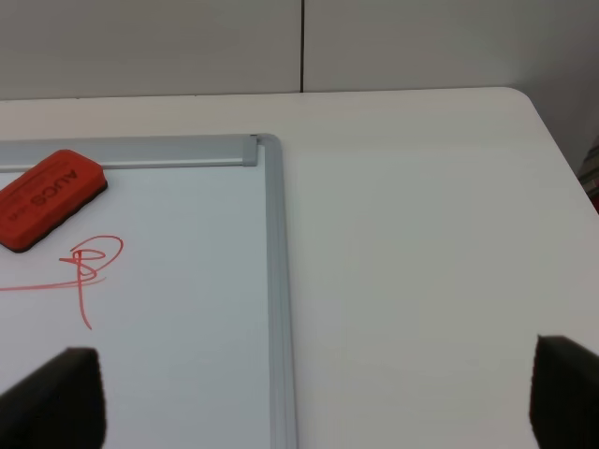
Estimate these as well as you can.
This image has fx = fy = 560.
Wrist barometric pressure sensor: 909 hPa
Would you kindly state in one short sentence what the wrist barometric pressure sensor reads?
The wrist barometric pressure sensor reads 909 hPa.

Which is farther out, the point at column 74, row 70 or the small scribble located at column 94, row 262?
the point at column 74, row 70

farther from camera: the eraser located at column 52, row 198 or the point at column 419, row 129?
the point at column 419, row 129

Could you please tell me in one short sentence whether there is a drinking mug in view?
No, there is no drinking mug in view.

What's the z-distance of the point at column 199, row 306 from the camera in meters? A rough figure will do.
0.45 metres

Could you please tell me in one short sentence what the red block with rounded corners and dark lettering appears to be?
It appears to be a whiteboard eraser.

Which one is more distant from the lens: the point at column 319, row 233 or the point at column 167, row 116?
the point at column 167, row 116

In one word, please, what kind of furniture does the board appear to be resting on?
Table

